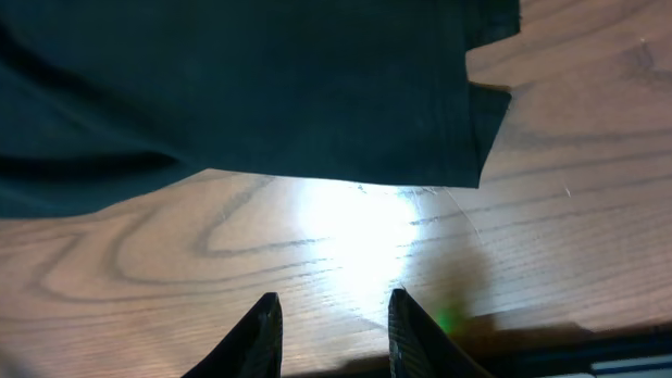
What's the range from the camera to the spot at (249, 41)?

approximately 21.0 cm

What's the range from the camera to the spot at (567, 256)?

approximately 24.2 cm

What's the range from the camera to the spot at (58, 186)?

approximately 26.6 cm

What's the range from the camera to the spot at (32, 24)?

approximately 22.5 cm

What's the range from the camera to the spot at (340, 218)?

approximately 25.5 cm

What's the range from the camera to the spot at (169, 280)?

approximately 30.7 cm

